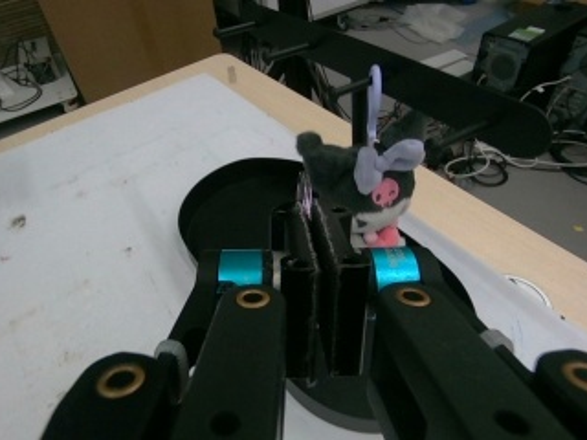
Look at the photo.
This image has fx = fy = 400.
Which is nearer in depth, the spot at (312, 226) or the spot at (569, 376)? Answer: the spot at (569, 376)
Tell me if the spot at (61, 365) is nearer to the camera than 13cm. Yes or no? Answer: no
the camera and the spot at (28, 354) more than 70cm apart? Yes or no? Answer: no
